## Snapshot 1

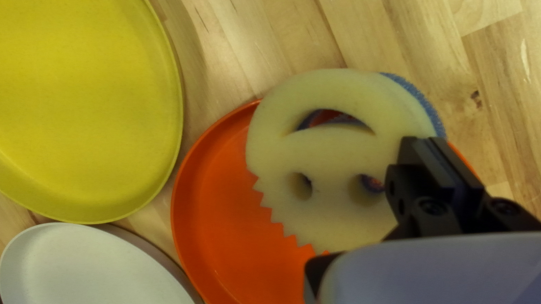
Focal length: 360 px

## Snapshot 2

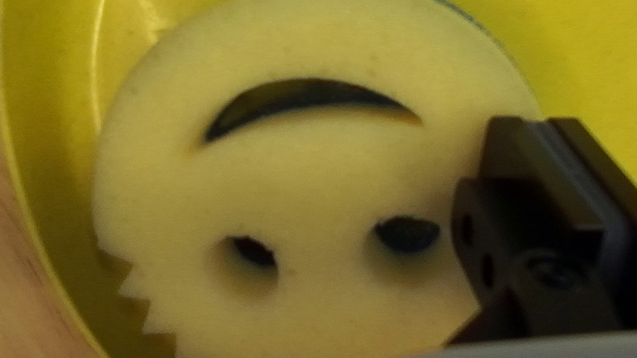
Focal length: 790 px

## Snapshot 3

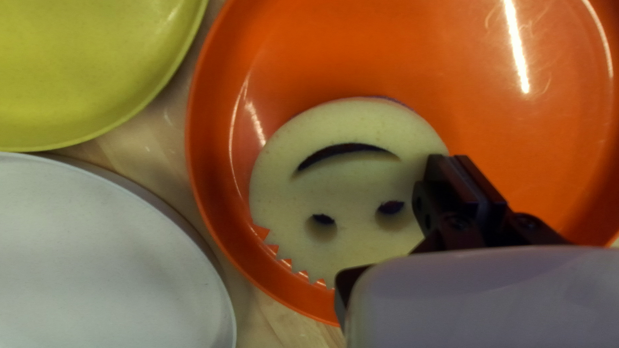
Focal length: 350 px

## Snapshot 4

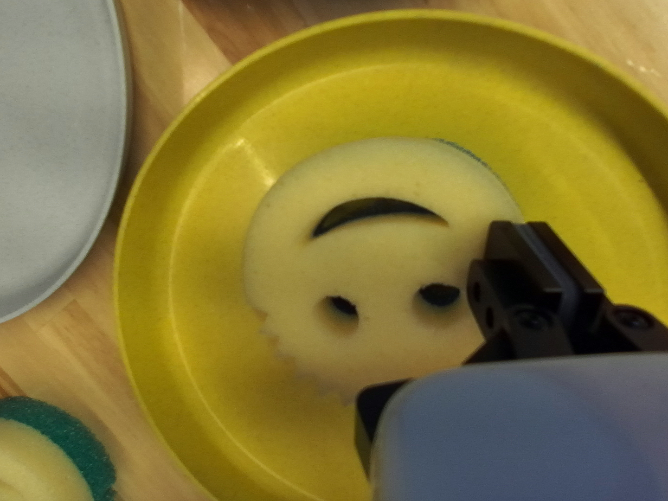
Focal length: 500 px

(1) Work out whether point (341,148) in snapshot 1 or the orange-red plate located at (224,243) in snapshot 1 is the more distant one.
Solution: the orange-red plate located at (224,243) in snapshot 1
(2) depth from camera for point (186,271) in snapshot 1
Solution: about 32.1 cm
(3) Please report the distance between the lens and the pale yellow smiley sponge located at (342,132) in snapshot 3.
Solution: about 15.1 cm
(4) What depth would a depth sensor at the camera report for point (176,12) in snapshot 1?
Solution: about 26.7 cm
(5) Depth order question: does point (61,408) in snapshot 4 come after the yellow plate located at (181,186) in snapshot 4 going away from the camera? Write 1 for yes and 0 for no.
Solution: 1
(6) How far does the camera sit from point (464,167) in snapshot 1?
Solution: about 12.4 cm
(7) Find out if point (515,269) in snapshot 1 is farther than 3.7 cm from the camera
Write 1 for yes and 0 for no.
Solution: 1
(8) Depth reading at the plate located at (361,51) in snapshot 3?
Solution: about 17.9 cm
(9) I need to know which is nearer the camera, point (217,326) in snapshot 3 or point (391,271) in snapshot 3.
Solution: point (391,271) in snapshot 3
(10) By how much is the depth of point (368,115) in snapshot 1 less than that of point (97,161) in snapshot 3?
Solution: 6.3 cm
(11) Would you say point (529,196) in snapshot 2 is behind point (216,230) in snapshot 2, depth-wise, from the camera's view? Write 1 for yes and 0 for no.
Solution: 0
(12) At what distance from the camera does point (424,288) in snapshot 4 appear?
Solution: about 17.6 cm
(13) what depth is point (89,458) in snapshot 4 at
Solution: about 26.1 cm
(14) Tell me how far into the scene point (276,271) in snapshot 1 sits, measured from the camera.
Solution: about 32.5 cm
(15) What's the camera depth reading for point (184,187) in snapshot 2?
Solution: about 16.6 cm
